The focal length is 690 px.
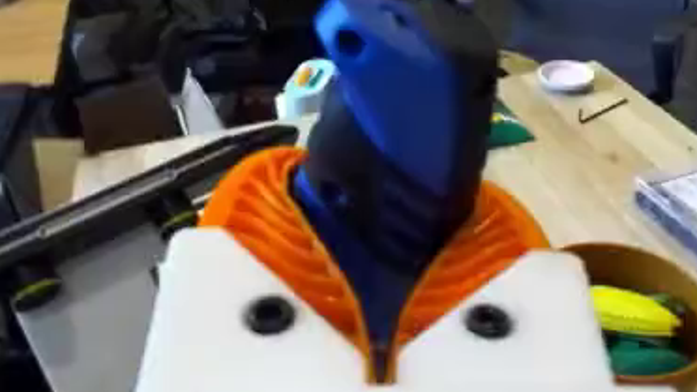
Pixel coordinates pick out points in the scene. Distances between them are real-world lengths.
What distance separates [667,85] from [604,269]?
116.1 centimetres

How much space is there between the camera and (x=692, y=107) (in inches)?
99.76

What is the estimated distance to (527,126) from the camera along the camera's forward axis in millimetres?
890

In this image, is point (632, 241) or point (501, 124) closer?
point (632, 241)

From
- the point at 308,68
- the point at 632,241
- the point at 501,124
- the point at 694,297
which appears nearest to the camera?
the point at 694,297

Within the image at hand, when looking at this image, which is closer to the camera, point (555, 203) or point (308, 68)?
point (555, 203)

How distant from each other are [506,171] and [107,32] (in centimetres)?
203.9

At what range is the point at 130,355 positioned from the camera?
0.316 m

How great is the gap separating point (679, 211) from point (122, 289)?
0.584 metres

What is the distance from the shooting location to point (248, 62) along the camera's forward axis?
204.6 cm

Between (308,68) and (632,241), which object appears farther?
(308,68)

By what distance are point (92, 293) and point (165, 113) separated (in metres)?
1.031

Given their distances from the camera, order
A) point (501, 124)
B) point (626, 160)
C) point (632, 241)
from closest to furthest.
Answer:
point (632, 241) → point (626, 160) → point (501, 124)

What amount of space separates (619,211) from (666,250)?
0.237 feet

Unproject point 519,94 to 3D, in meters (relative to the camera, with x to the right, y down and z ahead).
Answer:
(0.243, -0.144, 0.959)

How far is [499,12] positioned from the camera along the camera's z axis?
3103mm

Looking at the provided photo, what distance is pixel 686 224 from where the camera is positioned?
0.688 metres

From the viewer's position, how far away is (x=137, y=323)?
0.319 meters

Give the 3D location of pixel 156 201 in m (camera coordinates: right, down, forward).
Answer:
(-0.092, 0.002, 0.331)

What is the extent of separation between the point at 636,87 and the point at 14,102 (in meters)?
1.398

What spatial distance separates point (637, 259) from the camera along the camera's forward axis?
0.571 metres

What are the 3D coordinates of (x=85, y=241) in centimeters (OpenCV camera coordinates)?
(-12.1, 2.0, 32.2)

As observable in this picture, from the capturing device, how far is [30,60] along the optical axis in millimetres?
1280
